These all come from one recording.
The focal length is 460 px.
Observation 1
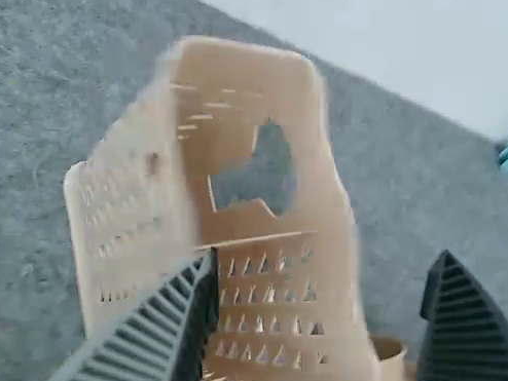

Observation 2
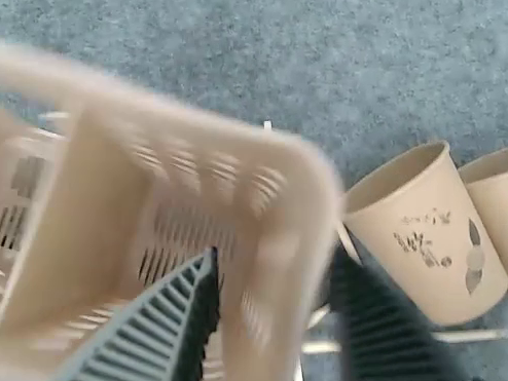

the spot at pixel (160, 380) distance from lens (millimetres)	87
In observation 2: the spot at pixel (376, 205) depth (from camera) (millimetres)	230
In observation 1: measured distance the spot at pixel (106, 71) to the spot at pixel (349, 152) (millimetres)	214
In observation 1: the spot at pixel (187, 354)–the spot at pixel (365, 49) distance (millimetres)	384
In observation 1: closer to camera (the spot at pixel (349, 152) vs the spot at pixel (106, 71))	spot at pixel (106, 71)
